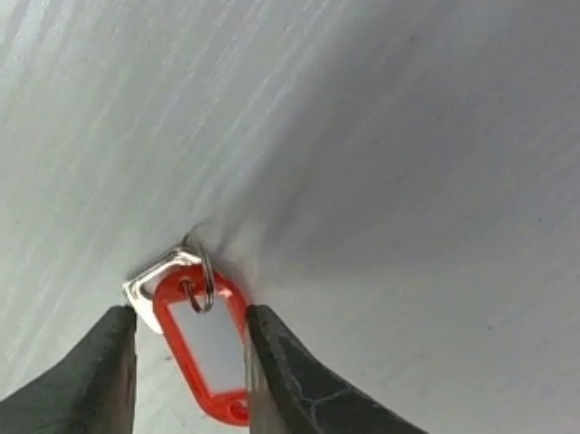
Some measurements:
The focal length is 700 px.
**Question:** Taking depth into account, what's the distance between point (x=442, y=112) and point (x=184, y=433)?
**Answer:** 10.8 centimetres

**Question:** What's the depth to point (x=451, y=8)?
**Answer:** 12.7 centimetres

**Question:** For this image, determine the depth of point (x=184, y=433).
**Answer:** 18.5 centimetres

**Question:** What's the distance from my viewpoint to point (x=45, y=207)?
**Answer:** 15.2 centimetres

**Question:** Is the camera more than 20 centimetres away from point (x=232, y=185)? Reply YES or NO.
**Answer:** NO

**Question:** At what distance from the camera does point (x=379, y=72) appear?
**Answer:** 13.4 centimetres

